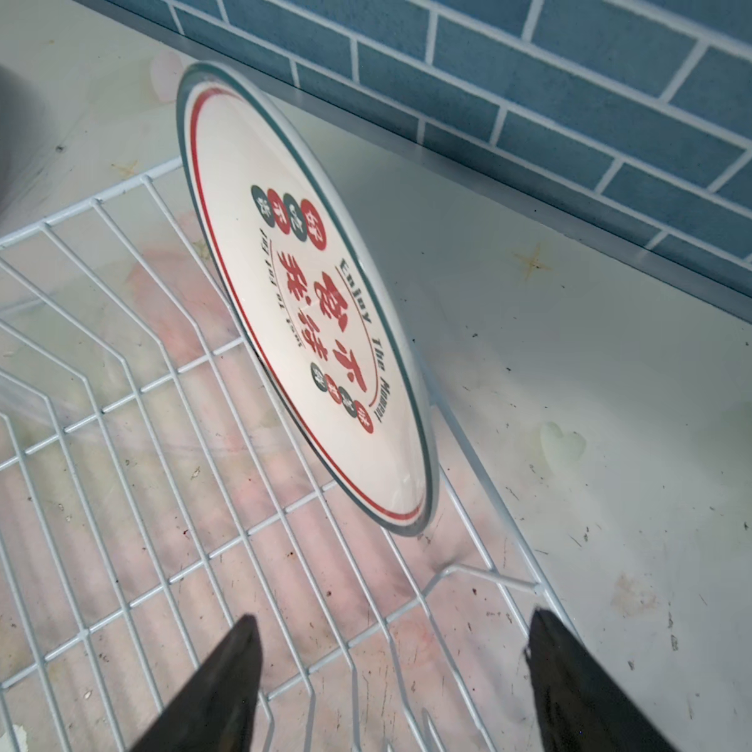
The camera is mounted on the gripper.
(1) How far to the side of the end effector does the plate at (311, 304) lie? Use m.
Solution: 0.036 metres to the left
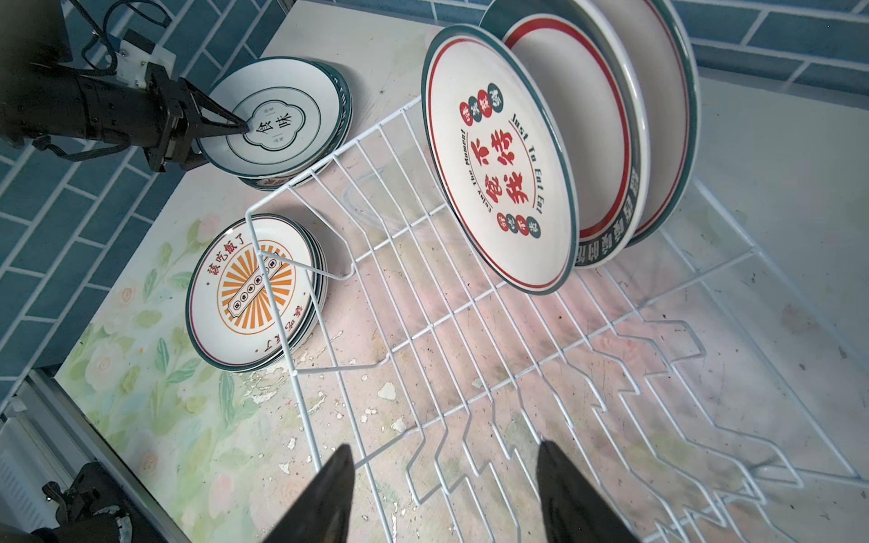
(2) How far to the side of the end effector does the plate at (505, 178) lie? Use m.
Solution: 0.057 metres to the right
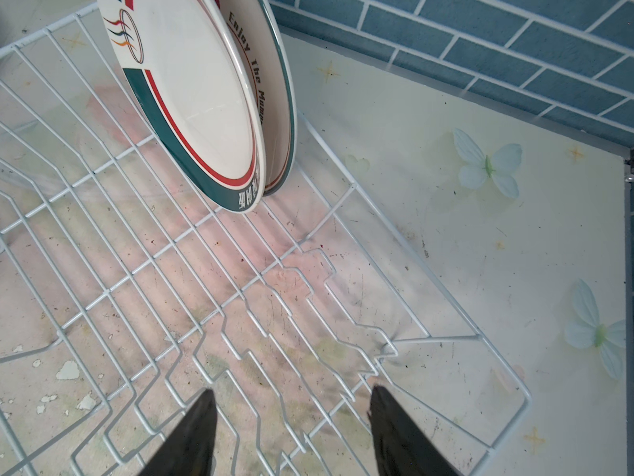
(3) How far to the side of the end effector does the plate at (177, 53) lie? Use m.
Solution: 0.093 metres to the left
